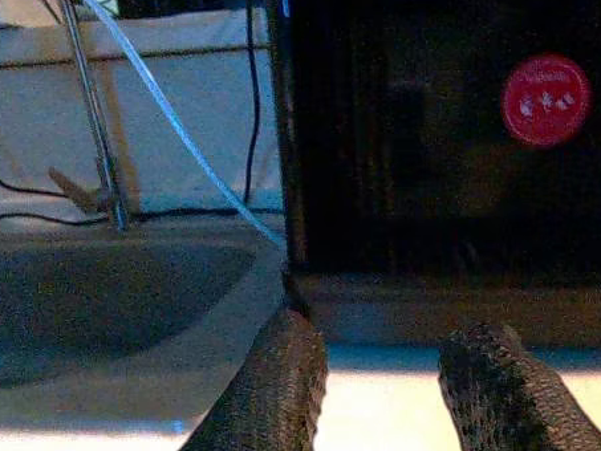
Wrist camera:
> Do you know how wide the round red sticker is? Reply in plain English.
0.049 metres or so.
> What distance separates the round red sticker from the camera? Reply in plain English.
Close to 0.299 metres.
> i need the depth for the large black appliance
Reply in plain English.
I'd estimate 0.307 metres.
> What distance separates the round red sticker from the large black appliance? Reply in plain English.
Close to 0.020 metres.
